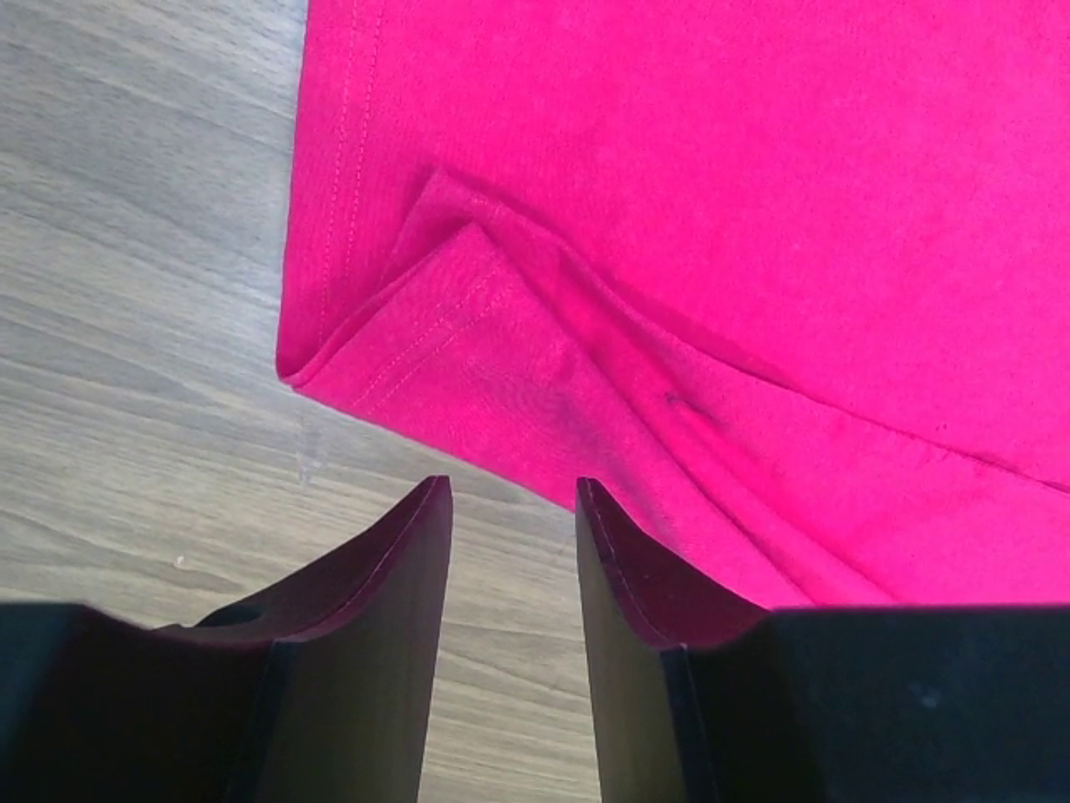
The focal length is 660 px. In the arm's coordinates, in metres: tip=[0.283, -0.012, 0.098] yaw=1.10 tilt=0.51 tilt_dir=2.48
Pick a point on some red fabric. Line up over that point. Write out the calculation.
Red fabric: at (723, 258)
Spot straight below the gripper: (497, 379)
Error right in the image ≈ 0.077 m
Error up in the image ≈ 0.039 m
Image right, in the arm's axes = (cos(yaw), sin(yaw)) = (cos(1.10), sin(1.10)) = (0.454, 0.891)
Image up, in the arm's axes = (-sin(yaw), cos(yaw)) = (-0.891, 0.454)
Move = error right · image right + error up · image up = 0.077 · (0.454, 0.891) + 0.039 · (-0.891, 0.454) = (0.000, 0.086) m
Goal = tip + move = (0.283, -0.012) + (0.000, 0.086) = (0.283, 0.074) m
Length of the move = √(0.000² + 0.086²) = 0.086 m
Already lined up (within 0.02 m)? 0.086 ≥ 0.02, so no
